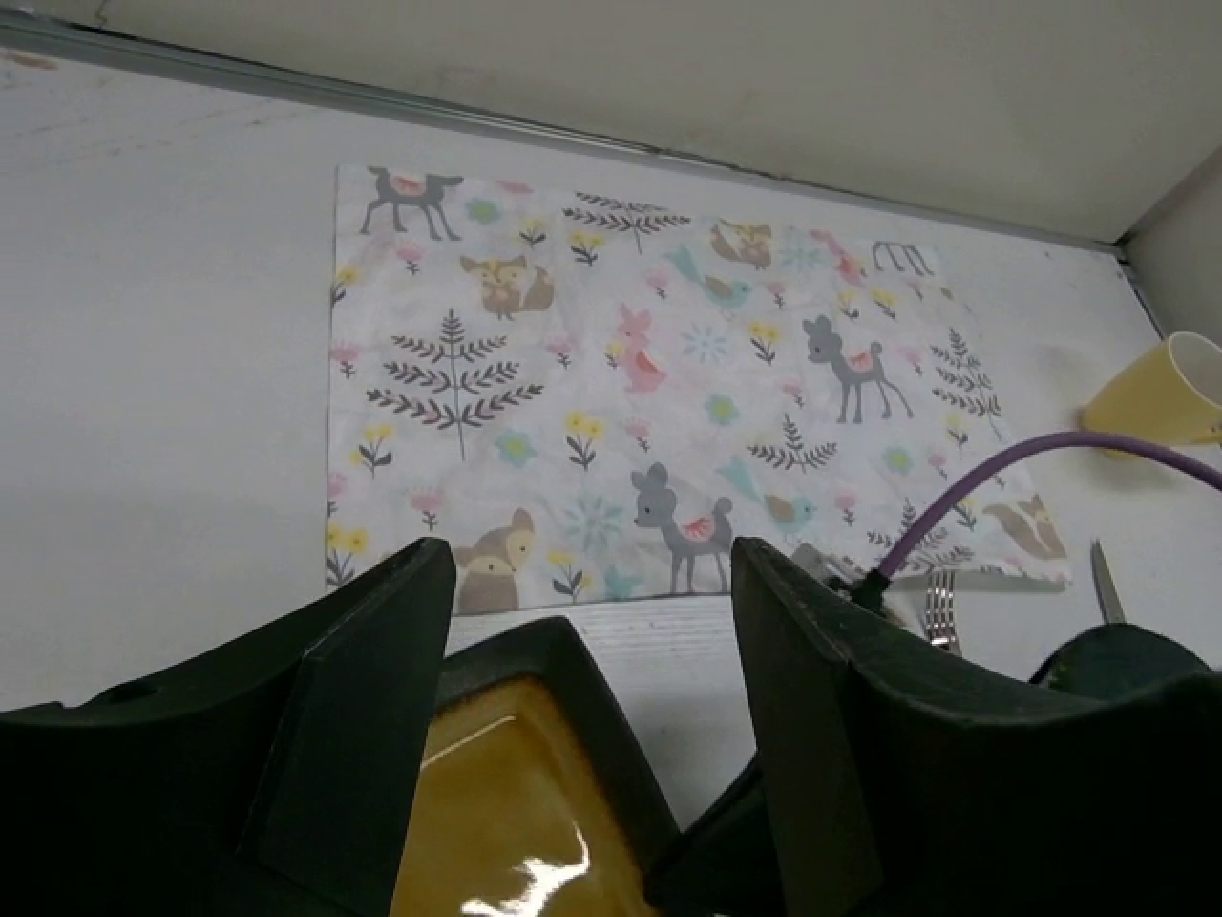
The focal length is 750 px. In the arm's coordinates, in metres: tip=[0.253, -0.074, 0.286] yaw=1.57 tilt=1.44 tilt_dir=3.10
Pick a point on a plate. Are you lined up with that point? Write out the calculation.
Plate: pixel (518, 805)
Going straight down, the gripper lands at: (445, 772)
Error right in the picture ≈ 0.039 m
Error up in the picture ≈ -0.014 m
Picture right, in the arm's axes = (cos(yaw), sin(yaw)) = (cos(1.57), sin(1.57)) = (0.001, 1.000)
Picture up, in the arm's axes = (-sin(yaw), cos(yaw)) = (-1.000, 0.001)
Move = error right * picture right + error up * picture up = 0.039 * (0.001, 1.000) + (-0.014) * (-1.000, 0.001) = (0.014, 0.039) m
New position = tip + move = (0.253, -0.074) + (0.014, 0.039) = (0.267, -0.035) m
Length of the move = sqrt(0.014^2 + 0.039^2) = 0.041 m
Lined up (within 0.02 m)? 0.041 >= 0.02, so no
